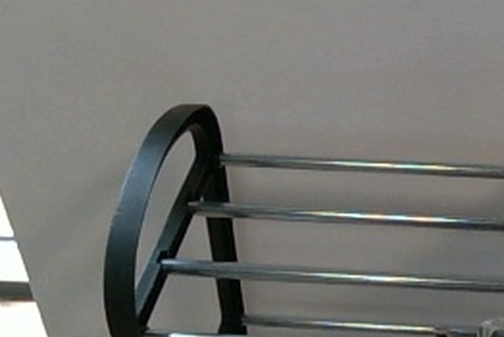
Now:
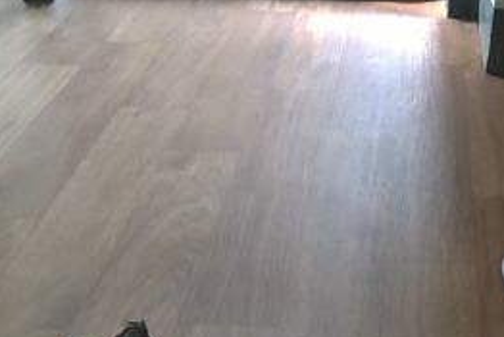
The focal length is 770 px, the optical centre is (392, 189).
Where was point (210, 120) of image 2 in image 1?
hidden
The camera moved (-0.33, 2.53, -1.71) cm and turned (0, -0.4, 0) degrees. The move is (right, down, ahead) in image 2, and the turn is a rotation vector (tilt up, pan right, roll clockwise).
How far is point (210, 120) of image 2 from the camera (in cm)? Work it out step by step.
In image 1: hidden, so can't triangulate
Estimated depth ≈ 117.8 cm
